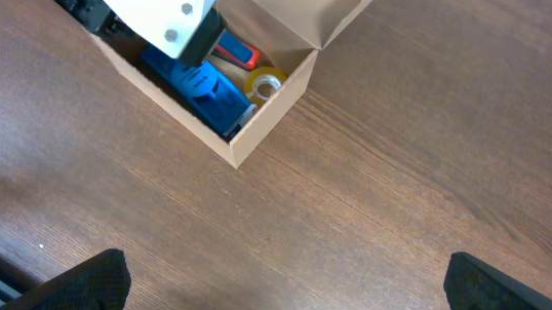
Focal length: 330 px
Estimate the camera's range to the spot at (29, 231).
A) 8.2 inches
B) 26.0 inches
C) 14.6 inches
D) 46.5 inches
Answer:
C
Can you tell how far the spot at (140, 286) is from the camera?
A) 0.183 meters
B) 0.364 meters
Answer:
B
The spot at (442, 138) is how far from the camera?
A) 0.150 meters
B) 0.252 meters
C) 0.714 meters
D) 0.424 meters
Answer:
D
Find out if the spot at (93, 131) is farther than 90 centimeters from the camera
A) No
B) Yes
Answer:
A
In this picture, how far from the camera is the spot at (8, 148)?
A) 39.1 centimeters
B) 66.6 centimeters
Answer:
A
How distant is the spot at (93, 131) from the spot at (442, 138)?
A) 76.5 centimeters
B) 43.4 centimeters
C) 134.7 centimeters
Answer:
B
